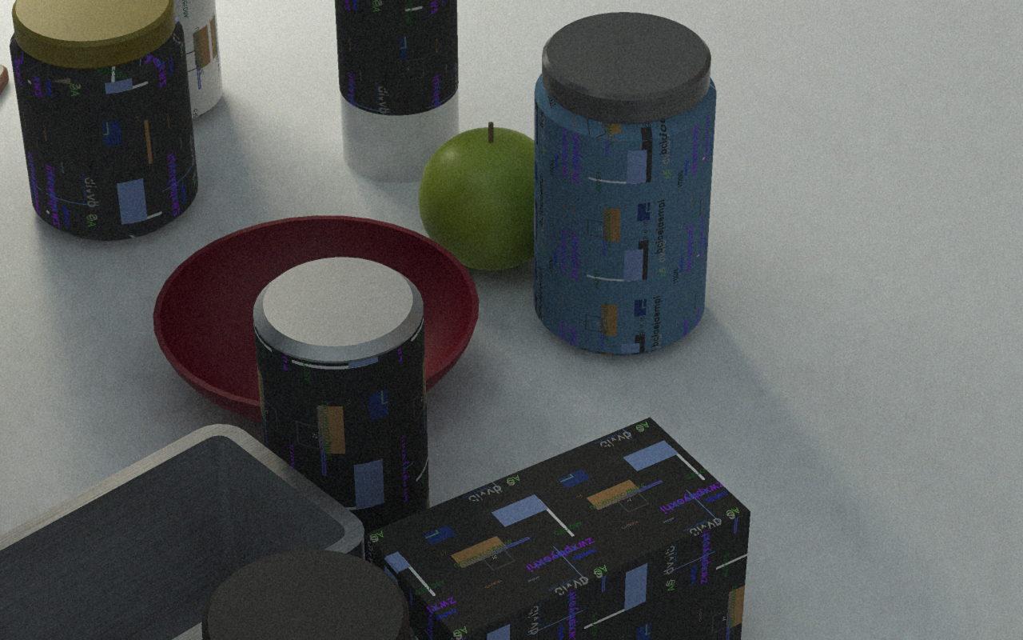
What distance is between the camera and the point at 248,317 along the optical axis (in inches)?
44.14

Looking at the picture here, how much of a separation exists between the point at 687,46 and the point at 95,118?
28.3cm

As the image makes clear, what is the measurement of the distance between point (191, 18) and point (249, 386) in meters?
0.24

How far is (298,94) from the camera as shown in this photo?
50.84 inches

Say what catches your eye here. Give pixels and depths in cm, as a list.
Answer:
- can (347,384): 92.2 cm

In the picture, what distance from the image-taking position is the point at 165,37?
3.736ft

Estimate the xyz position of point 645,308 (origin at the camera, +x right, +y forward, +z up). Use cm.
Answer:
(6.0, 108.7, 0.5)

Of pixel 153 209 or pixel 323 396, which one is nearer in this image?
pixel 323 396

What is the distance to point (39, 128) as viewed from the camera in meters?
1.15

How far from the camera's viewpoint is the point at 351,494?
0.95m

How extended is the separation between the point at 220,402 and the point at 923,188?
39.1 centimetres

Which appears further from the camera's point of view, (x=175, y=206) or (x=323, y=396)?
(x=175, y=206)

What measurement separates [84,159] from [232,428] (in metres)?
0.25

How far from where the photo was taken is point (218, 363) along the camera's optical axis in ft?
3.59

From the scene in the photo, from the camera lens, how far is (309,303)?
0.94m

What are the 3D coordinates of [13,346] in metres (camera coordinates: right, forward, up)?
(-0.229, 1.116, -0.012)

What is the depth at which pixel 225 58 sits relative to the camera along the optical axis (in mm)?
1320

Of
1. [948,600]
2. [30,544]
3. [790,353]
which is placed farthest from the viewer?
[790,353]
